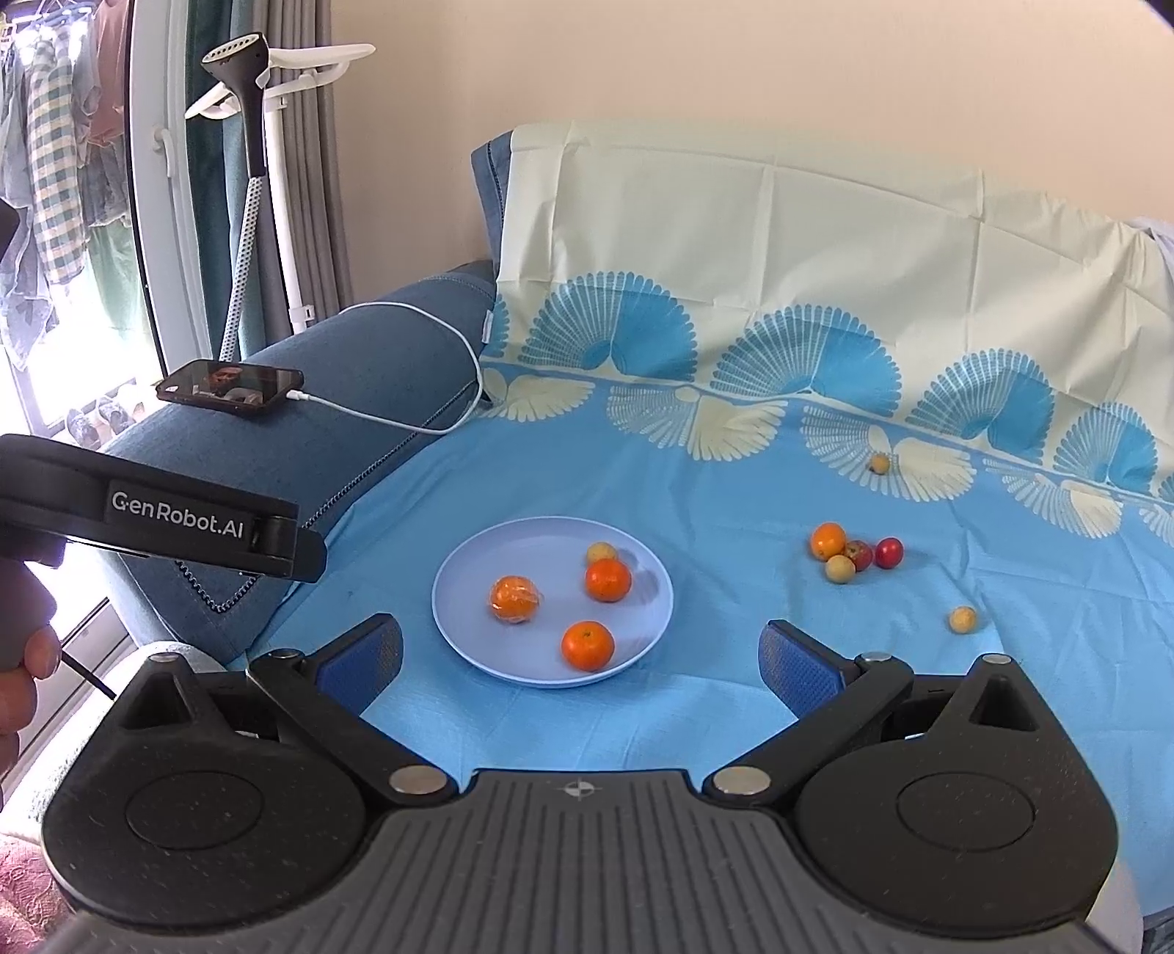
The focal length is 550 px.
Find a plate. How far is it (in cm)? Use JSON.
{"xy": [540, 548], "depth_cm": 50.6}
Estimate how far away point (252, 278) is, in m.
0.81
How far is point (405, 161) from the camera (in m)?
0.92
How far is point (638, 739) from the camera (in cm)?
34.3
